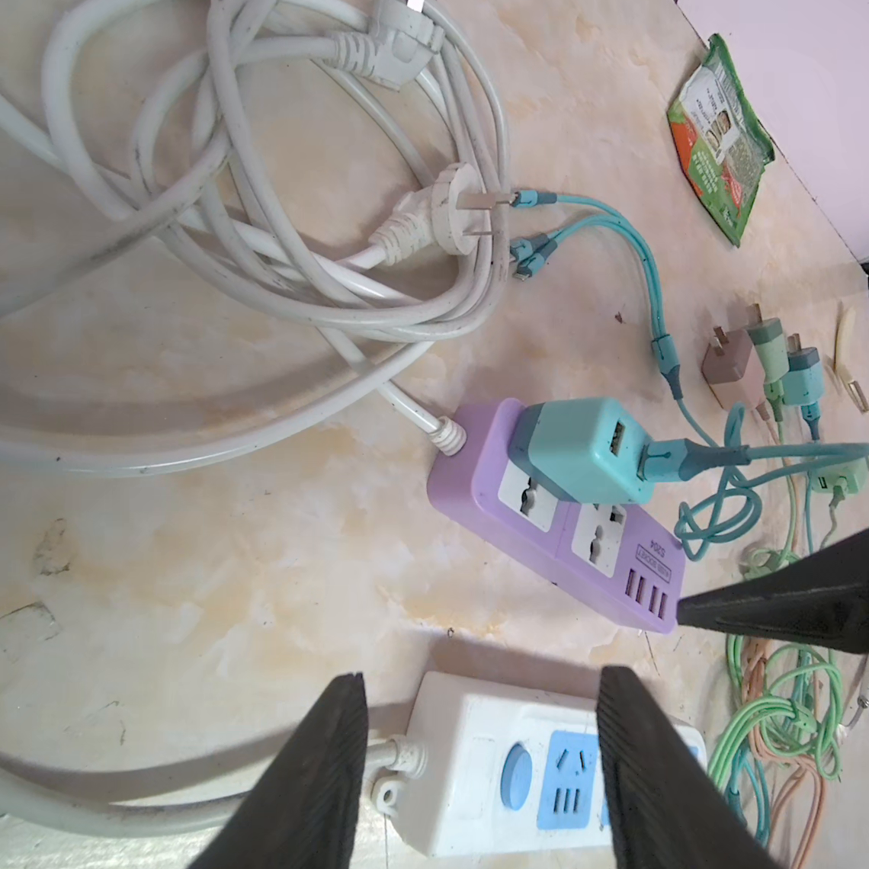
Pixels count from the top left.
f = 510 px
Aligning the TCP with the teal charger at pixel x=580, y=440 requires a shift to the right.
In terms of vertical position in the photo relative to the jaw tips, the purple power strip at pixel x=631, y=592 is further up.
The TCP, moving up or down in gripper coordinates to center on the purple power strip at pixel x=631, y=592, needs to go 10.5 centimeters down.
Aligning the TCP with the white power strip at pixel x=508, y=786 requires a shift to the right.
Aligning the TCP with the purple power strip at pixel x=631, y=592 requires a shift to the right.
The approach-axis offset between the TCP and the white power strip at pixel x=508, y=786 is 5.3 centimeters.
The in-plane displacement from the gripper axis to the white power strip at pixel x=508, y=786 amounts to 1.3 centimeters right and 12.0 centimeters down.
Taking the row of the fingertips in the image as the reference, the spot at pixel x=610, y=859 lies below it.
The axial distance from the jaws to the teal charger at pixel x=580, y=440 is 9.8 centimeters.
